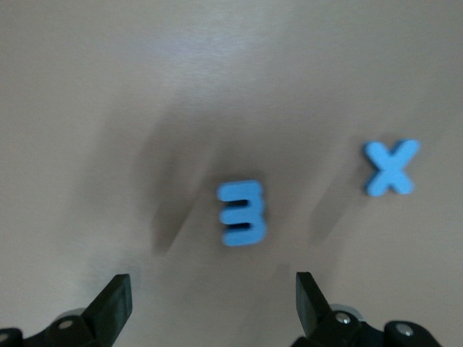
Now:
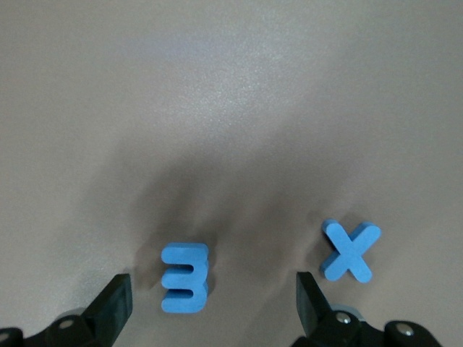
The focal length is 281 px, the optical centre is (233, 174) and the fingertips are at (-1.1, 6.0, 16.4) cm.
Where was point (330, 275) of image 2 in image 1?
[373, 192]
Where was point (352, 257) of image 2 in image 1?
[394, 172]
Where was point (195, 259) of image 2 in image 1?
[250, 194]
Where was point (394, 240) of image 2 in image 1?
[431, 151]
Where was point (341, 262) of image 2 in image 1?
[383, 178]
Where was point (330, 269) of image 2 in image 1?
[372, 186]
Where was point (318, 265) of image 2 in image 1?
[361, 184]
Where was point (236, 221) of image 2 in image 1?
[282, 154]
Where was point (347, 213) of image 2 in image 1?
[384, 132]
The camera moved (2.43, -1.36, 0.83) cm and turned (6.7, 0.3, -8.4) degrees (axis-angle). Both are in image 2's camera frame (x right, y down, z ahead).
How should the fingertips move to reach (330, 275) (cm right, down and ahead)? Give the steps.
Same point in image 1: (373, 192)
Lens distortion: small
With the camera's turn undone = (373, 192) rotated by (-6.7, -0.3, 8.4) degrees = (367, 246)
Parallax in x = 367 - 330 = 37 px
Pixels from centre = 367 - 233 = 134 px
Depth = (focal length × move right - pixels from centre × move ahead) / parallax = (281 × 2.43 - 134 × 0.83) / 37 = (682.83 - 111.22) / 37 = 571.61 / 37 = 15.4 cm
Right of the camera = (x - centre x) × depth / focal length = (330 - 233) × 15.4 / 281 = 5.3 cm
Down from the camera = (y - centre y) × depth / focal length = (275 - 174) × 15.4 / 281 = 5.5 cm
From the fingertips = (right, down, depth) - fingertips = (5.3, 5.5, 15.4) - (-1.1, 6.0, 16.4) = (6.4, -0.5, -1.0) cm
Between the fingers? no
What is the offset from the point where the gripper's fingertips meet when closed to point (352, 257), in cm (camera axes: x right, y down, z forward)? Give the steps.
Same point in image 1: (394, 172)
Lens distortion: small
With the camera's turn undone = (394, 172) rotated by (-6.7, -0.3, 8.4) degrees = (390, 229)
Parallax in x = 390 - 352 = 38 px
Pixels from centre = 390 - 233 = 157 px
Depth = (focal length × move right - pixels from centre × move ahead) / parallax = (281 × 2.43 - 157 × 0.83) / 38 = (682.83 - 130.31) / 38 = 552.52 / 38 = 14.5 cm
Right of the camera = (x - centre x) × depth / focal length = (352 - 233) × 14.5 / 281 = 6.1 cm
Down from the camera = (y - centre y) × depth / focal length = (257 - 174) × 14.5 / 281 = 4.3 cm
From the fingertips = (right, down, depth) - fingertips = (6.1, 4.3, 14.5) - (-1.1, 6.0, 16.4) = (7.2, -1.7, -1.9) cm
Between the fingers? no
